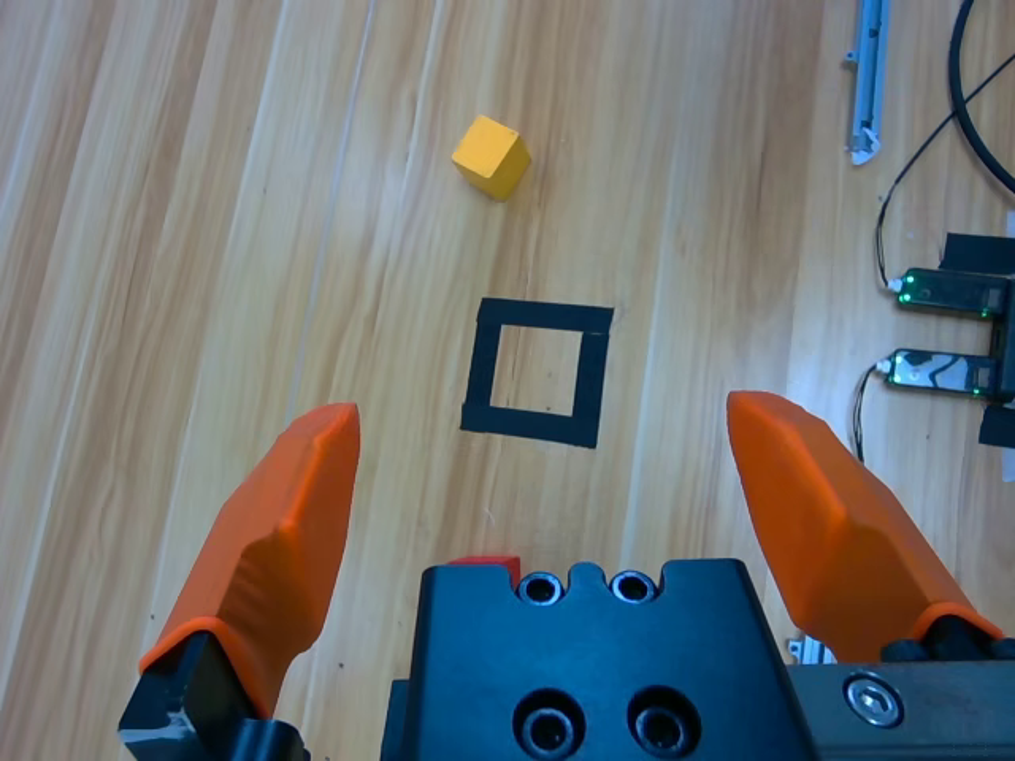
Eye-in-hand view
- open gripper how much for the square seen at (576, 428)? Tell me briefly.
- Somewhere near 9.9cm.
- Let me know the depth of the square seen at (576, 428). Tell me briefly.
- Approximately 44.3cm.
